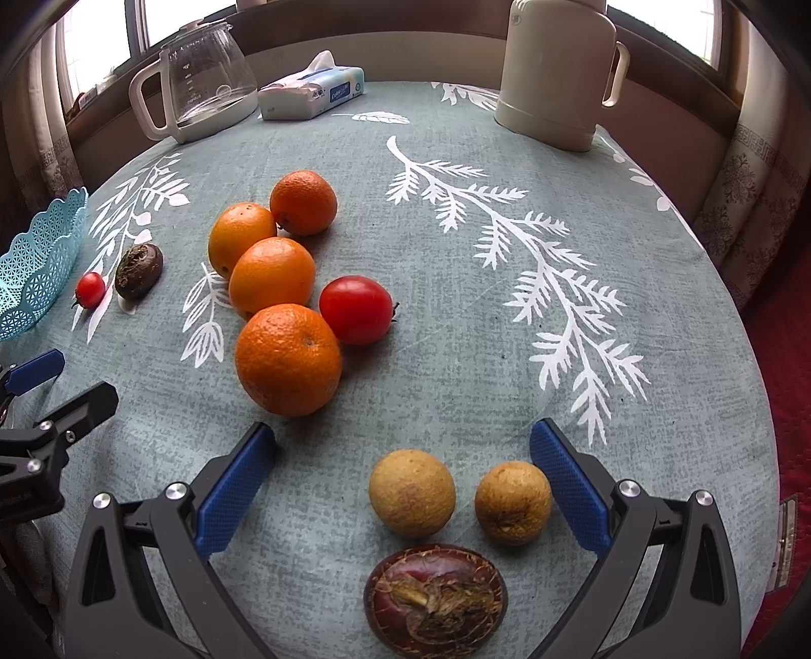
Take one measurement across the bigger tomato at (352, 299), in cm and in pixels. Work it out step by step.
Actual size ~ 2.9 cm
Edge pixels: (337, 278), (380, 339)
Size in the image = sqrt((380 - 337)**2 + (339 - 278)**2) = 75 px
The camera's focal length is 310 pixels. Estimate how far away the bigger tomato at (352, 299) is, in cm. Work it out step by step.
Depth = focal length * actual size / size in the image = 310 * 2.9 / 75 = 12.0 cm
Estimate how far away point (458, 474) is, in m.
0.101
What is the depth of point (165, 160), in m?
0.277
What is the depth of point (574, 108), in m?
0.223
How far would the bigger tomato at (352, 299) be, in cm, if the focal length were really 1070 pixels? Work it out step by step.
Depth = focal length * actual size / size in the image = 1070 * 2.9 / 75 = 41.4 cm
